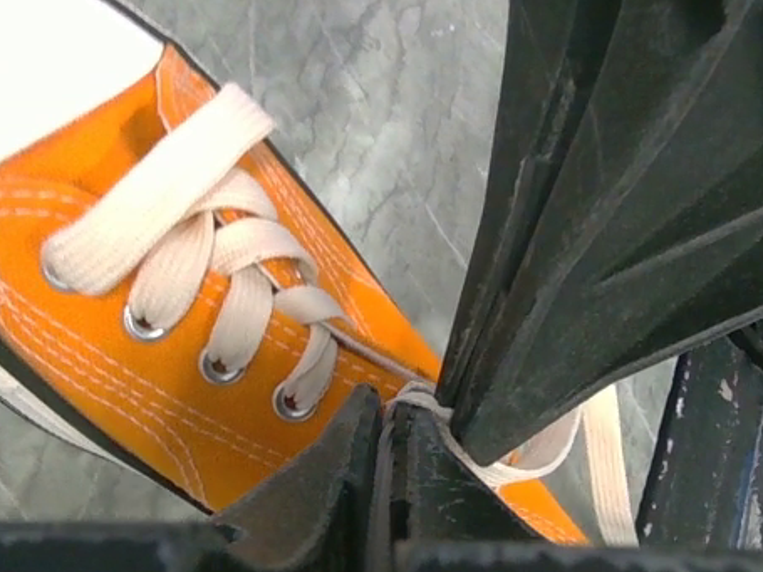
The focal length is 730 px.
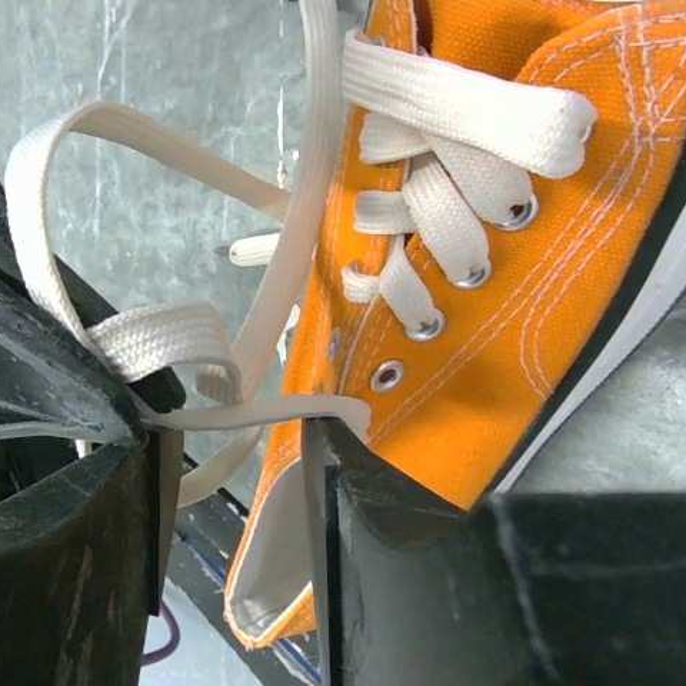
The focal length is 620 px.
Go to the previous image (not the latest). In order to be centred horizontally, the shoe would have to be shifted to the right.
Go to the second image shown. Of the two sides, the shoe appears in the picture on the right.
